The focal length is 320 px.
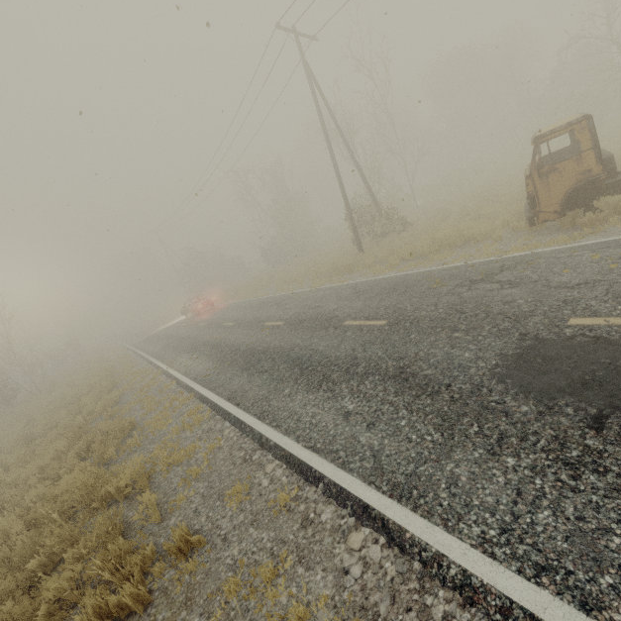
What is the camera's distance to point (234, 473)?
5264mm

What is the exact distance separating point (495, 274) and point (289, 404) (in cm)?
550

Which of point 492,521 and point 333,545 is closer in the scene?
point 492,521

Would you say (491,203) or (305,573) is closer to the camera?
(305,573)

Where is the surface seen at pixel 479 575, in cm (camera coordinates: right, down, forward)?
(133, 208, 248)

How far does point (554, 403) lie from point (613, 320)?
1750 millimetres

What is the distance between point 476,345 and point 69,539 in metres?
7.45

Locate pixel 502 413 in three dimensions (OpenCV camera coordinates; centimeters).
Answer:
(222, 120, 368)

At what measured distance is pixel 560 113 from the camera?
22988 millimetres

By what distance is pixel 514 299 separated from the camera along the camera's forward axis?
230 inches

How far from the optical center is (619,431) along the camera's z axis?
2.92m

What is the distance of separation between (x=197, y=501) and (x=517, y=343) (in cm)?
549

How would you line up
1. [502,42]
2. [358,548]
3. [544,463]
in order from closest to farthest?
[544,463], [358,548], [502,42]

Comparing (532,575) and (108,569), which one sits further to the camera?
(108,569)

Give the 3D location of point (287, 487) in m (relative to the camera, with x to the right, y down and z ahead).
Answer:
(-0.32, 2.48, 4.42)

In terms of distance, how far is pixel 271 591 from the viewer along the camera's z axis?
3145 millimetres

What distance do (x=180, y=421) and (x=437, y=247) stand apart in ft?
33.6

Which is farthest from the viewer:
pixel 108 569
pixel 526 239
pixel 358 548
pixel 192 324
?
pixel 192 324

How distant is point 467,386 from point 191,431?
6.08 m

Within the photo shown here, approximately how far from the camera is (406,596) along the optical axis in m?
2.67

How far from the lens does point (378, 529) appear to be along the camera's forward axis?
128 inches

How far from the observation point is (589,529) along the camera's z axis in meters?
2.40

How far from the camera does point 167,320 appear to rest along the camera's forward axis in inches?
1353
